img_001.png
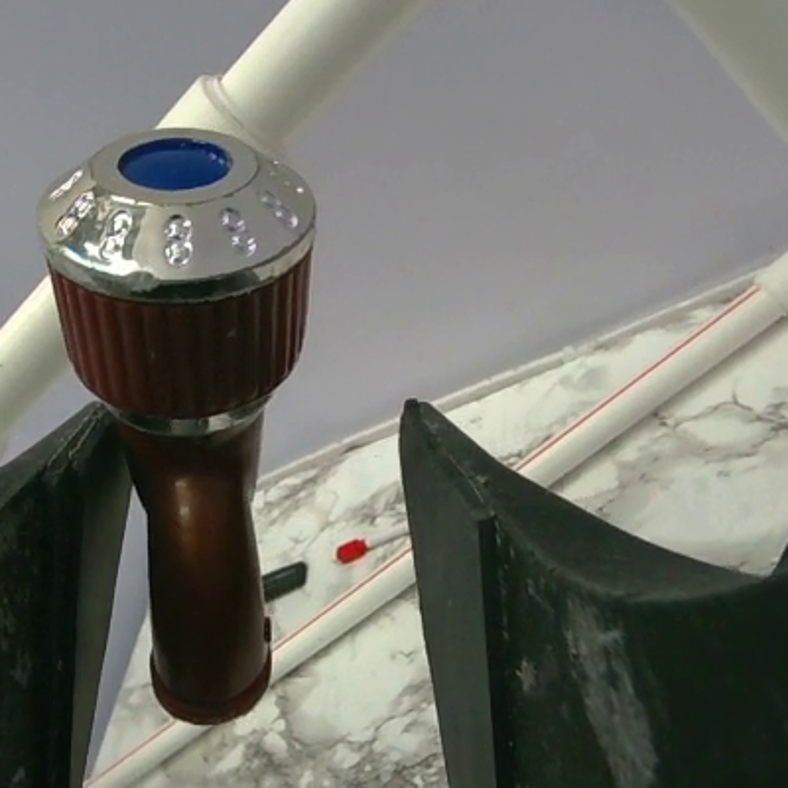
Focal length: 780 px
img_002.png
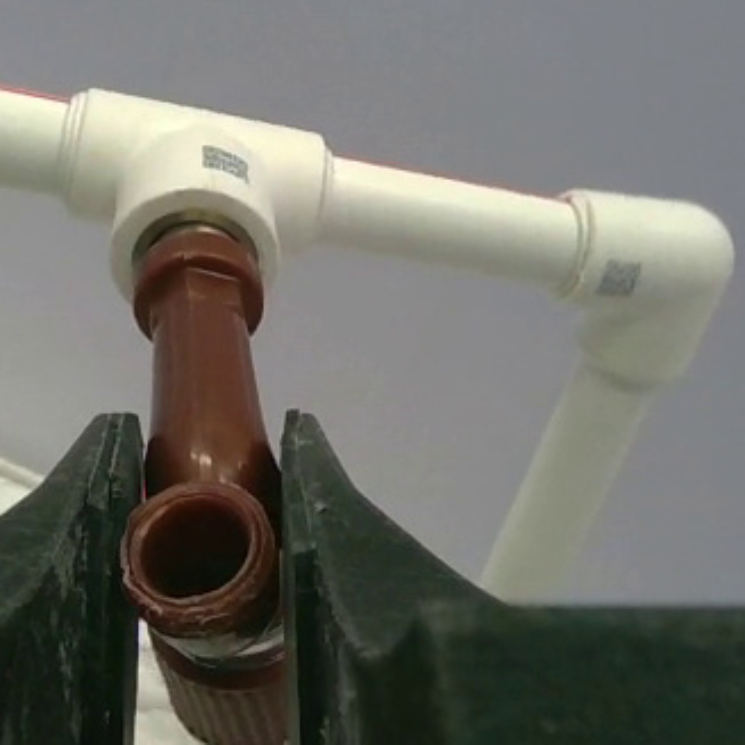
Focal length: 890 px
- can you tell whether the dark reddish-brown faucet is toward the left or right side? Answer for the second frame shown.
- left
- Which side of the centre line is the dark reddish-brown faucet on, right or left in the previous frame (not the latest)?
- left
